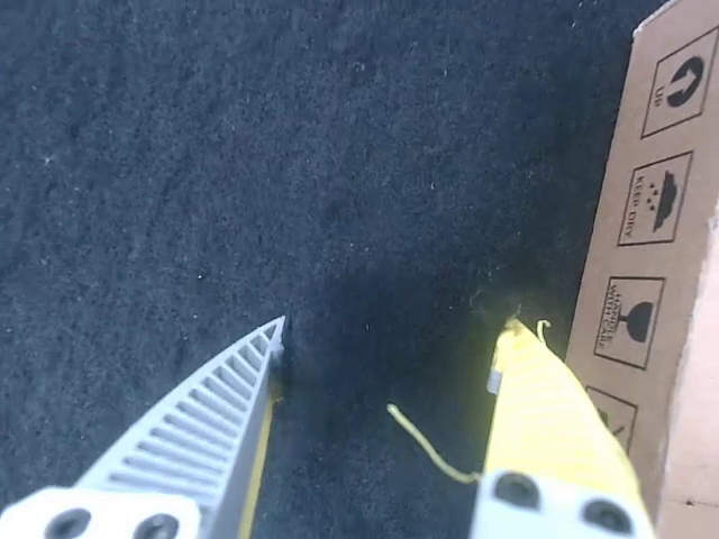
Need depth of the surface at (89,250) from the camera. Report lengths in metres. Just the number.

0.151

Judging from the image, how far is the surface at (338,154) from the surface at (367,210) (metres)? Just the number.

0.019

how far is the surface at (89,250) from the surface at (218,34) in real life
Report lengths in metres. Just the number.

0.075

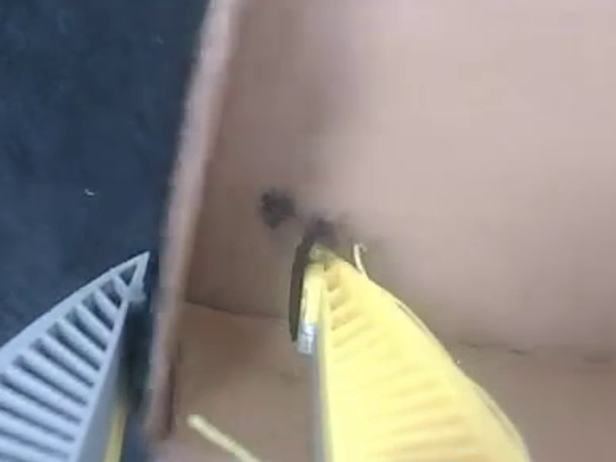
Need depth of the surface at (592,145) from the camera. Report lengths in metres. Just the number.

0.156

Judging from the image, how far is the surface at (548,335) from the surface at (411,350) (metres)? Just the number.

0.068

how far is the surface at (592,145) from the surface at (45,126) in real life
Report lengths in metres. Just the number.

0.112

